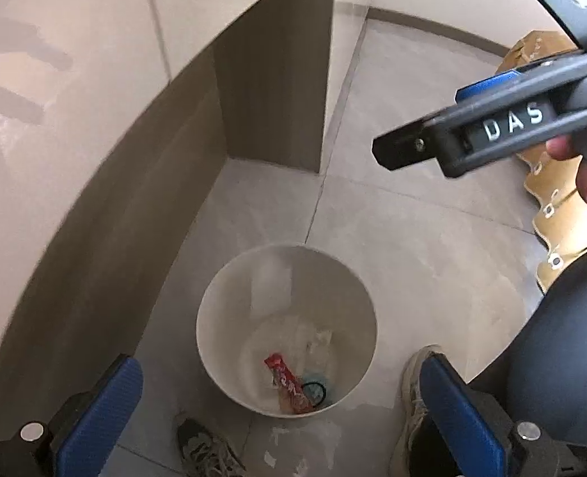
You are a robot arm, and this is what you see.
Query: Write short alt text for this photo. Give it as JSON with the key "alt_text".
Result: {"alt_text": "Looking down at a pale round bin with a little rubbish in it on a grey tiled floor, with gripper fingers at the bottom corners"}
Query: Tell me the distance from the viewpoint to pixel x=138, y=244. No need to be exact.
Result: Roughly 601 mm.
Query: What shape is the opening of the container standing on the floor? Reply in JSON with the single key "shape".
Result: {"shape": "round"}
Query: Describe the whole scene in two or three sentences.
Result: A view looking down shows a round, pale bin with a few bits of rubbish inside, including a red item, standing on a grey tiled floor beside a piece of furniture. Shoes can be seen near the bin, and a dark device marked "DAS" reaches in from the upper right. Blue-and-black gripper fingers show at the bottom corners.
